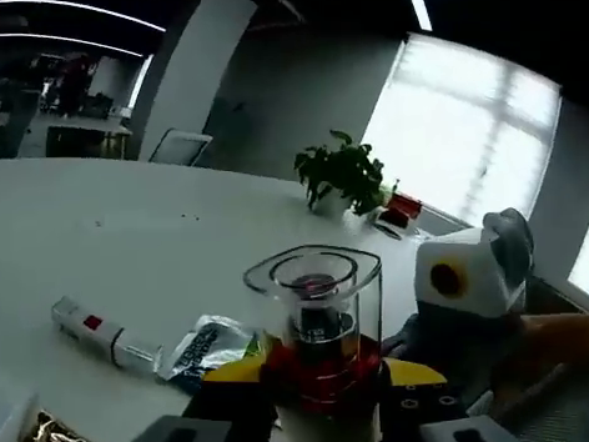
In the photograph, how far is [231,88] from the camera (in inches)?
129.00

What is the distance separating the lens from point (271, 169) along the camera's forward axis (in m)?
2.998

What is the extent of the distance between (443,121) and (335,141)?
110.8 centimetres

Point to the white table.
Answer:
(71,230)

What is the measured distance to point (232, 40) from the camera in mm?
2461

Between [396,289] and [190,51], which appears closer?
[396,289]

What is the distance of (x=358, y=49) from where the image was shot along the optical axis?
2.426 meters

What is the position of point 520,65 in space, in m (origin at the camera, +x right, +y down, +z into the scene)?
(2.157, -1.648, 1.529)

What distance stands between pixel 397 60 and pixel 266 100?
5.239 ft

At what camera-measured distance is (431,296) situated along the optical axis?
0.513ft

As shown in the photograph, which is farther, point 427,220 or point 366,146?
point 427,220

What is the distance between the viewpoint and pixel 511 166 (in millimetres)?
1725

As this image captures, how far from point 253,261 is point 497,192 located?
7.573 feet

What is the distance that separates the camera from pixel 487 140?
184.0 cm

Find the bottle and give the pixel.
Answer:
(320, 366)

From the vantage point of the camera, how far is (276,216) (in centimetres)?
79.5

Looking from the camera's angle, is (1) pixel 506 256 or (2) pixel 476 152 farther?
(2) pixel 476 152

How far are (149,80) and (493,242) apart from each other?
10.398 feet

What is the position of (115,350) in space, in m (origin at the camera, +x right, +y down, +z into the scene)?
(-0.153, 0.101, 0.161)
